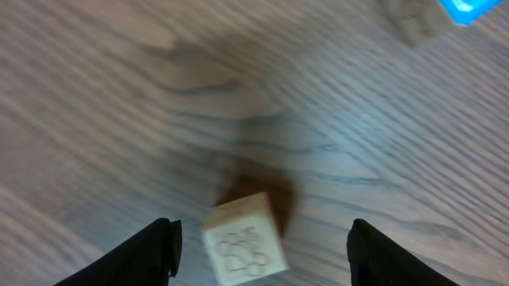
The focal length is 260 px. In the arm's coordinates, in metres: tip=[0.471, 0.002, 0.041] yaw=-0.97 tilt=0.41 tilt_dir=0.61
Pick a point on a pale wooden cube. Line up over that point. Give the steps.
Pale wooden cube: pixel (241, 237)
Going straight down, the gripper lands at: (253, 221)
Error right in the image ≈ -0.005 m
Error up in the image ≈ -0.007 m
Image right, in the arm's axes = (cos(yaw), sin(yaw)) = (cos(-0.97), sin(-0.97)) = (0.565, -0.825)
Image up, in the arm's axes = (-sin(yaw), cos(yaw)) = (0.825, 0.565)
Move = error right · image right + error up · image up = -0.005 · (0.565, -0.825) + (-0.007) · (0.825, 0.565) = (-0.009, 0.000) m
Target = tip + move = (0.471, 0.002) + (-0.009, 0.000) = (0.462, 0.002) m
Distance to move = √((-0.009)² + 0.000²) = 0.009 m
Already lined up (within 0.02 m)? 0.009 < 0.02, so yes
